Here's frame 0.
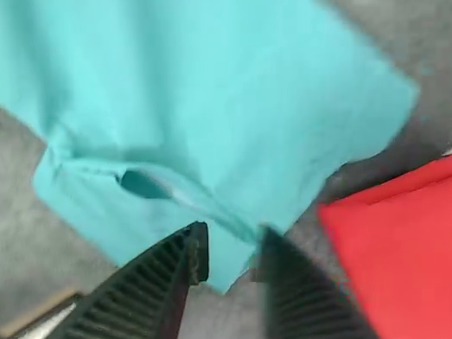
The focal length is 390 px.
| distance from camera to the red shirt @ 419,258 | 0.22 m |
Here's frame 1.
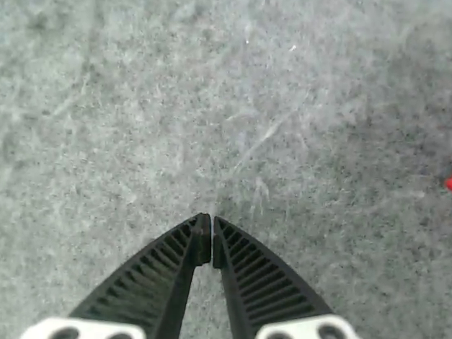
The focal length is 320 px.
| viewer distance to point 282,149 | 0.14 m |
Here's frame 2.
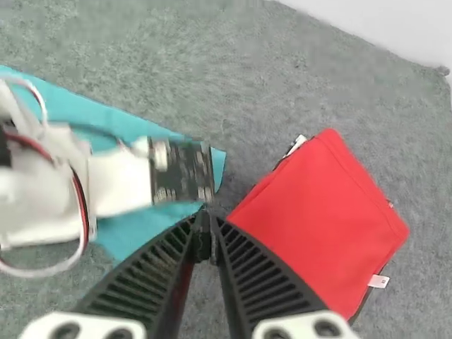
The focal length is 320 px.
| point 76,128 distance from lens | 0.32 m |
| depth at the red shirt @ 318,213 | 0.32 m |
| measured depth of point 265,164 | 0.39 m |
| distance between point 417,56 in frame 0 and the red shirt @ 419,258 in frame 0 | 0.12 m |
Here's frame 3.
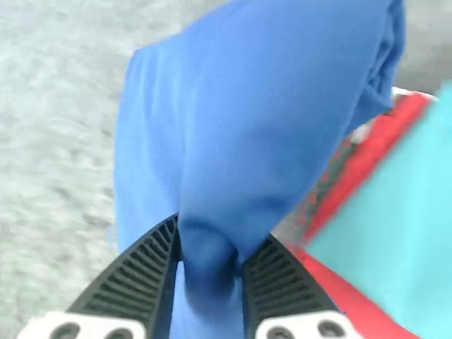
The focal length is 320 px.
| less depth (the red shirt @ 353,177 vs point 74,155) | the red shirt @ 353,177 |
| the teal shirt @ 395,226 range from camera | 0.20 m |
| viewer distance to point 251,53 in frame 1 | 0.14 m |
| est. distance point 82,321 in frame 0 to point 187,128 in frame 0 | 0.16 m |
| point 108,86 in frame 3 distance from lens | 0.26 m |
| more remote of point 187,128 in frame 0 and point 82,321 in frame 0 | point 187,128 in frame 0 |
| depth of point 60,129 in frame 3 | 0.26 m |
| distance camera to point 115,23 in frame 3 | 0.25 m |
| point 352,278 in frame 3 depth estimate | 0.21 m |
